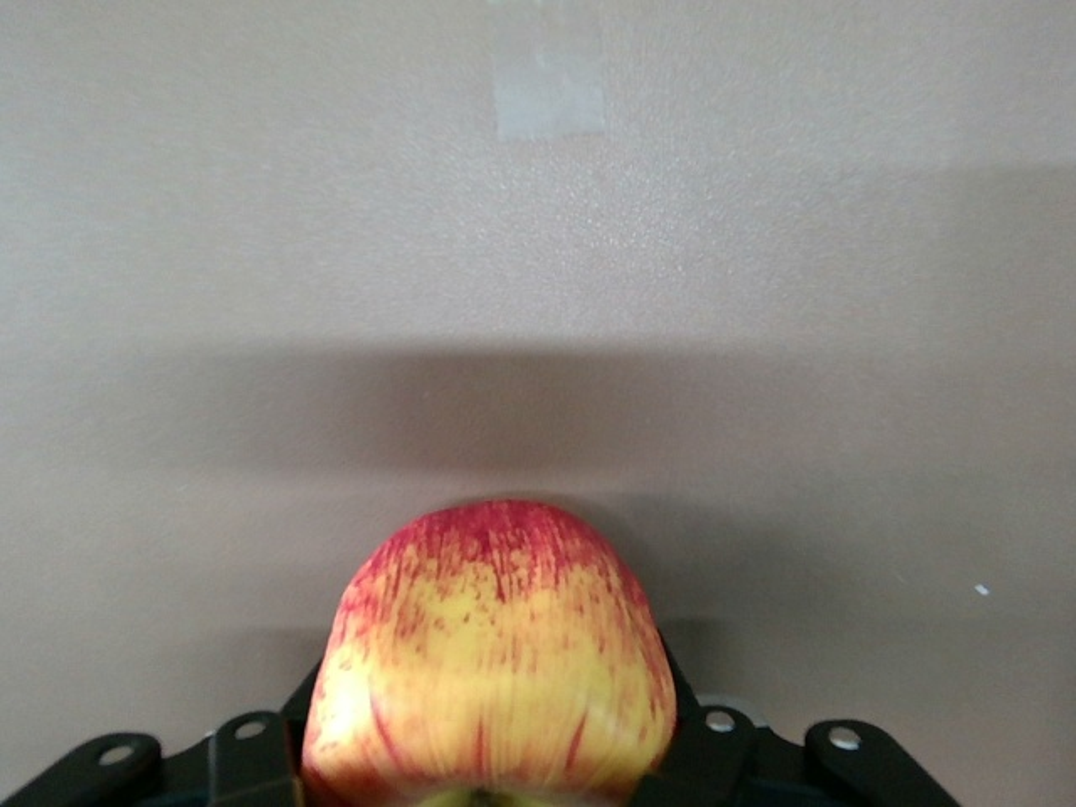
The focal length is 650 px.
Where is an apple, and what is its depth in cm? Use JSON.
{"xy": [495, 673], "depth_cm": 9.3}
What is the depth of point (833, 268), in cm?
14.8
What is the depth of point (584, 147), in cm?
14.2
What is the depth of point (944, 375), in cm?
15.3
